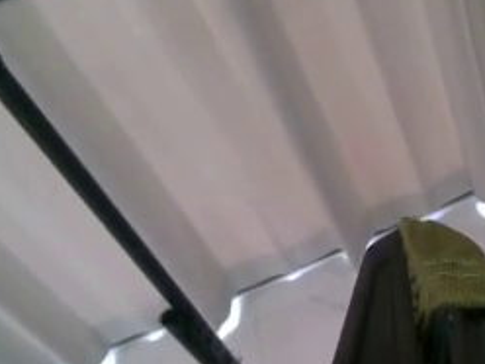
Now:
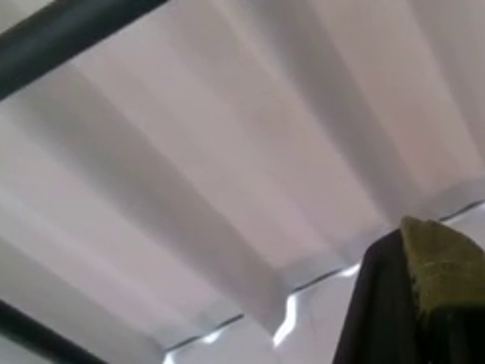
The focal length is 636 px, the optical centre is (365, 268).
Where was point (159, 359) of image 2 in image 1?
[102, 354]
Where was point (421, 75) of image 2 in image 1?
[368, 94]
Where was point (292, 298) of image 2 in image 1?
[237, 299]
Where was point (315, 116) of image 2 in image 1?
[277, 117]
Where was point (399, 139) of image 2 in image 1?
[346, 152]
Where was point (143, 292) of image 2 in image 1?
[97, 282]
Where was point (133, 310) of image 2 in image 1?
[84, 301]
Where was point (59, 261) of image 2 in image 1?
[21, 241]
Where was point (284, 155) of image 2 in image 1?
[244, 156]
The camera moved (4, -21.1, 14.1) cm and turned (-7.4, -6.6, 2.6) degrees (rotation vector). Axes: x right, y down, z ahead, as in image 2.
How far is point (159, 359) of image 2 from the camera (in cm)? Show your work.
Match in image 1: (102, 354)
Lens distortion: small
Corrected for the turn = (102, 354) rotated by (7.4, 6.6, -2.6) degrees = (188, 279)
Disparity in y = 279 - 359 = -80 px
Pixels from centre = 279 - 268 = 11 px
Depth = (focal length * move down - pixels from centre * move ahead) / disparity = (636 * (-21.1) - 11 * 14.1) / (-80) = (-13419.6 - 155.1) / (-80) = -13574.7 / (-80) = 169.7 cm
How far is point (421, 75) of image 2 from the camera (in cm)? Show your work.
Match in image 1: (368, 94)
Lens distortion: small
Corrected for the turn = (368, 94) rotated by (7.4, 6.6, -2.6) degrees = (433, -1)
Disparity in y = -1 - 75 = -76 px
Pixels from centre = -1 - 268 = -269 px
Depth = (focal length * move down - pixels from centre * move ahead) / disparity = (636 * (-21.1) - (-269) * 14.1) / (-76) = (-13419.6 - (-3792.9)) / (-76) = -9626.7 / (-76) = 126.7 cm
